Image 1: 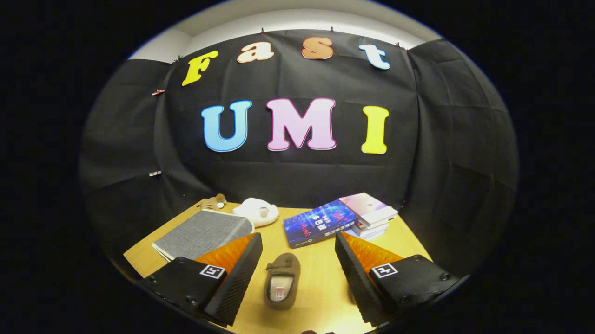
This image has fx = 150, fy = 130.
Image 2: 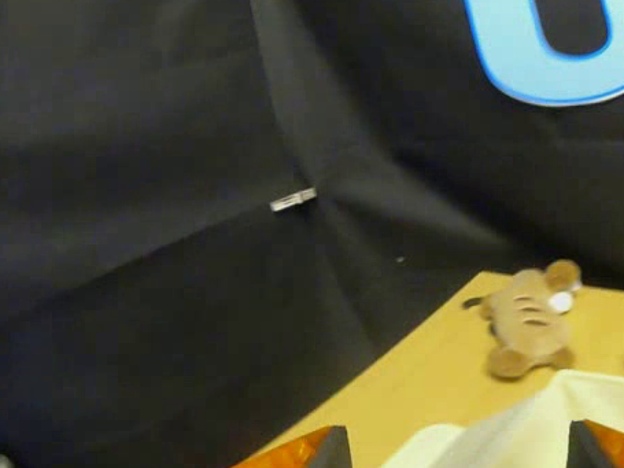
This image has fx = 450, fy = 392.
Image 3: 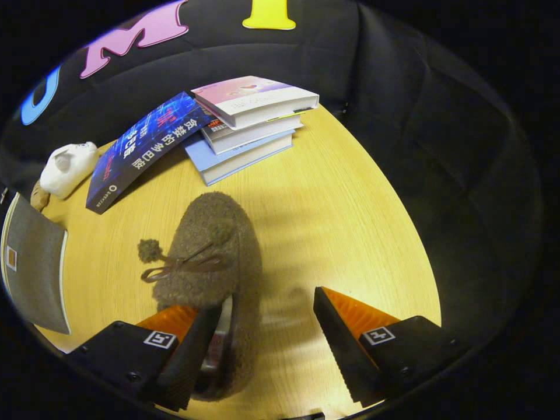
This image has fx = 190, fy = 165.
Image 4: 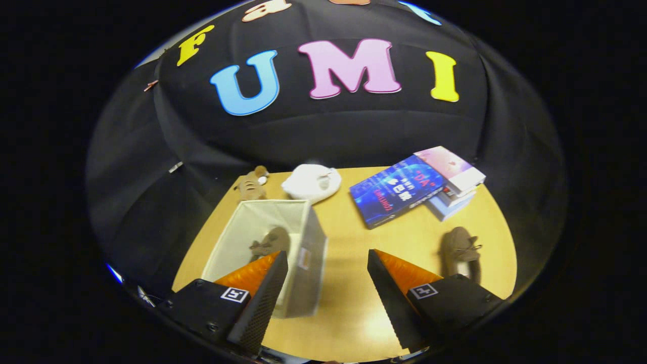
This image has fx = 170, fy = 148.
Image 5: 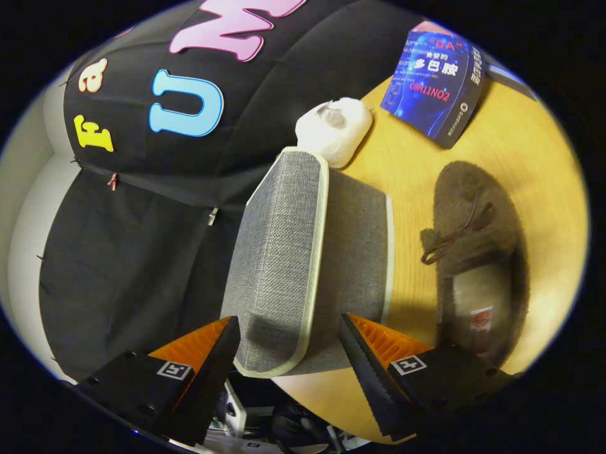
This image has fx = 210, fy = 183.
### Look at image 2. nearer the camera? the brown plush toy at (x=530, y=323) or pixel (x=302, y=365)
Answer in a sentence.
Comparing the brown plush toy at (x=530, y=323) with pixel (x=302, y=365), the nearer to the camera is the brown plush toy at (x=530, y=323).

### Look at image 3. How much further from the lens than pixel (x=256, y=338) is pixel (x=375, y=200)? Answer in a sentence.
The range offset of pixel (x=375, y=200) beyond pixel (x=256, y=338) is 10.1 cm.

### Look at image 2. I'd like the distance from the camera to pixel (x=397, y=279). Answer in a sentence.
The depth at pixel (x=397, y=279) is 106.9 cm.

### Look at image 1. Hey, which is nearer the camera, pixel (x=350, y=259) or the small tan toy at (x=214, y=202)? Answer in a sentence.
Weighing pixel (x=350, y=259) against the small tan toy at (x=214, y=202) for camera distance, the nearer is pixel (x=350, y=259).

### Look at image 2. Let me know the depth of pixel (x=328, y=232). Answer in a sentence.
Seen from the camera, pixel (x=328, y=232) lies at a depth of 107.6 cm.

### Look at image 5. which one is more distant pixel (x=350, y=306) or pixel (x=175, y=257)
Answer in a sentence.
Of pixel (x=350, y=306) and pixel (x=175, y=257), the one sitting further away is pixel (x=175, y=257).

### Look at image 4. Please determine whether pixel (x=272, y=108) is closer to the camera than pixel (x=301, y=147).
Yep.

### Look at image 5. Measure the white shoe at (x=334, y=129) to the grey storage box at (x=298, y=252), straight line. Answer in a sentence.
The direct distance between the white shoe at (x=334, y=129) and the grey storage box at (x=298, y=252) works out to 28.9 cm.

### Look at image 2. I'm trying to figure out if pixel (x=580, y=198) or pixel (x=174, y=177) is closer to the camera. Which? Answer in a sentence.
Weighing pixel (x=580, y=198) against pixel (x=174, y=177) for camera distance, the nearer is pixel (x=580, y=198).

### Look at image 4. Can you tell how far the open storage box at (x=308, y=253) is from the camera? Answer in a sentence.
The distance between the lens and the open storage box at (x=308, y=253) is 29.2 cm.

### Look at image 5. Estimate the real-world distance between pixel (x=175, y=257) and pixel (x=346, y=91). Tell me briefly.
Straight-line distance, pixel (x=175, y=257) to pixel (x=346, y=91): 110.9 cm.

